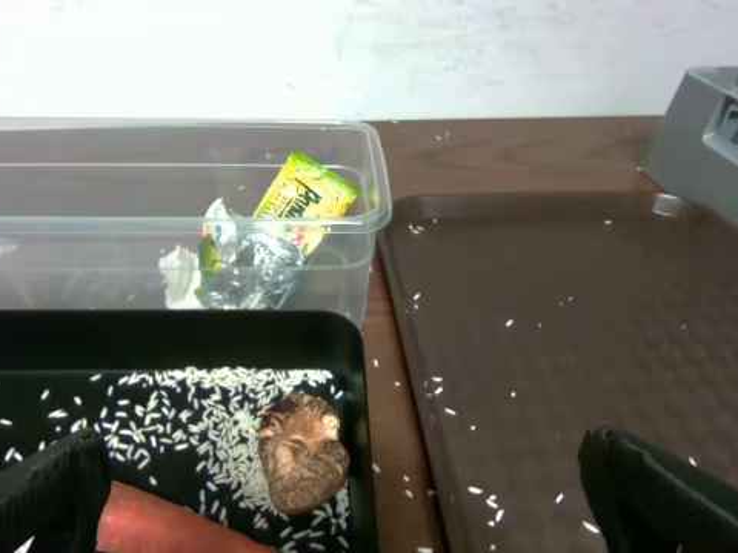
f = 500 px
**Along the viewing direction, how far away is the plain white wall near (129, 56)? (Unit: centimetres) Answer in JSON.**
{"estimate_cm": 51.5}

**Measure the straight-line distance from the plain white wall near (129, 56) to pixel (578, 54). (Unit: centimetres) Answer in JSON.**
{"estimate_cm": 50.7}

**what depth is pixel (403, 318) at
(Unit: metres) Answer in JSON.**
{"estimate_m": 0.332}

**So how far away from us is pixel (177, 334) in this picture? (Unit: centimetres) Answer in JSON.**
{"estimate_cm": 28.4}

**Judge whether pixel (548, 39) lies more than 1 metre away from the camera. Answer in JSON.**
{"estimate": false}

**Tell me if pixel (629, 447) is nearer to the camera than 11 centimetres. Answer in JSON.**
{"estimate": true}

